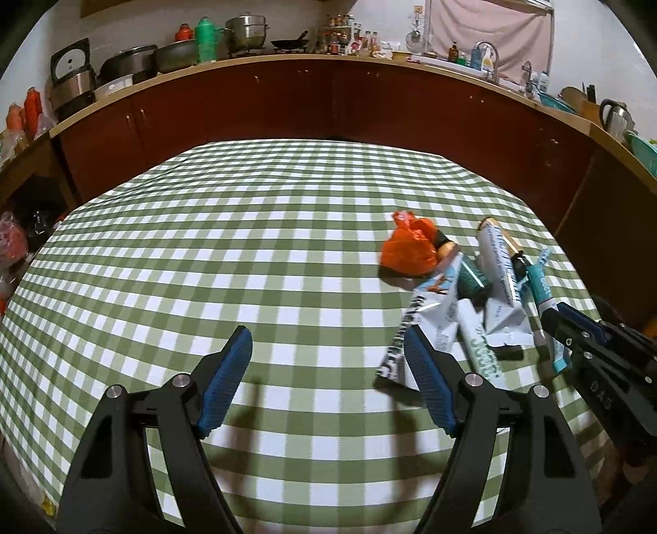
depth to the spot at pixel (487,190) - 30.4 centimetres.
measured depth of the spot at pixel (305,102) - 147.2 centimetres.
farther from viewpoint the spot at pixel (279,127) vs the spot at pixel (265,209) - The spot at pixel (279,127).
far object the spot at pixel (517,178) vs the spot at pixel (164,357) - The spot at pixel (517,178).
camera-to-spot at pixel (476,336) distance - 14.5 centimetres.
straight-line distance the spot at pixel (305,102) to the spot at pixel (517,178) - 153.2 centimetres.
